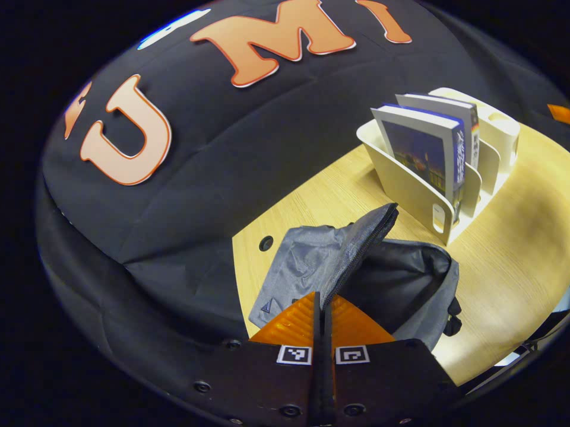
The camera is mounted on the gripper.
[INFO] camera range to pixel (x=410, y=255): 25.8 centimeters.
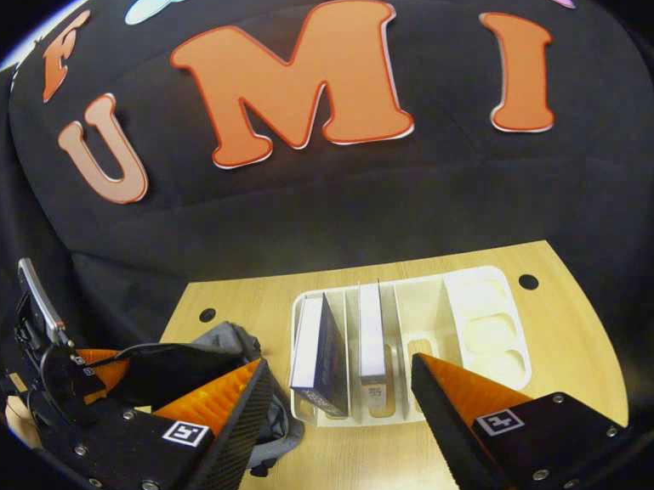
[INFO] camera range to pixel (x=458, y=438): 6.4 centimeters.
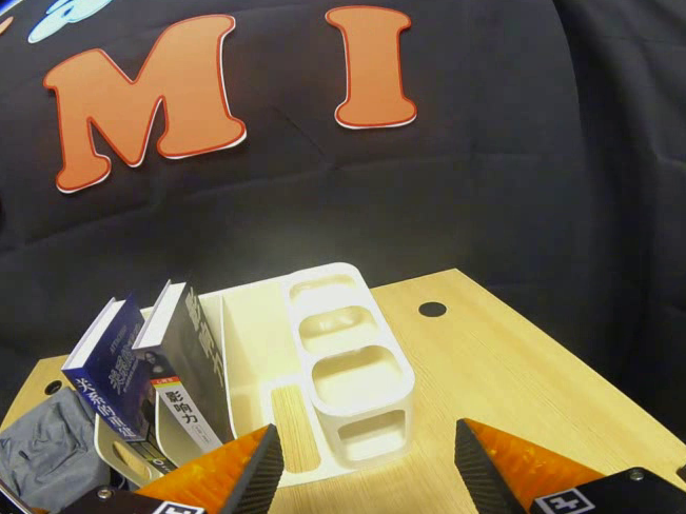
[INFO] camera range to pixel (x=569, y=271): 81.8 centimeters.
